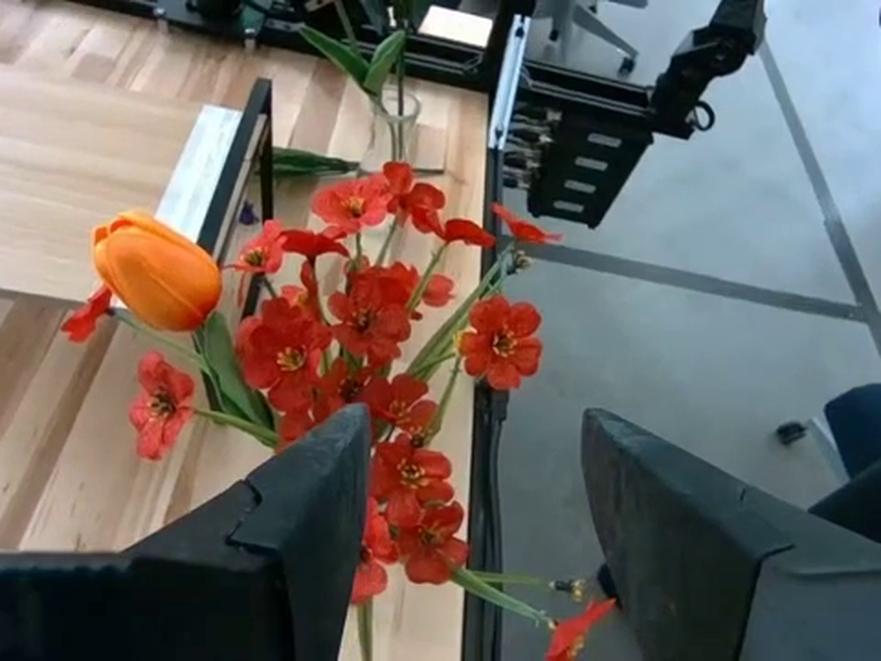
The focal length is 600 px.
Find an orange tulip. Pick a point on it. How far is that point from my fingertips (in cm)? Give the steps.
Where the fingertips would meet: at (485, 438), depth ≈ 11.0 cm
Orange tulip: at (158, 272), depth ≈ 19.3 cm
Forward = object depth - fingertip depth = 19.3 - 11.0 = 8.3 cm
Right of the fingertips ≈ -9.8 cm
Down from the fingertips ≈ -3.9 cm
Distance = √(forward² + right² + down²) = √(8.3² + (-9.8)² + (-3.9)²) = 13.4 cm
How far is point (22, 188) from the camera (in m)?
0.384
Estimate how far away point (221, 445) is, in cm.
46.7
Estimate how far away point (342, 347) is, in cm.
25.3
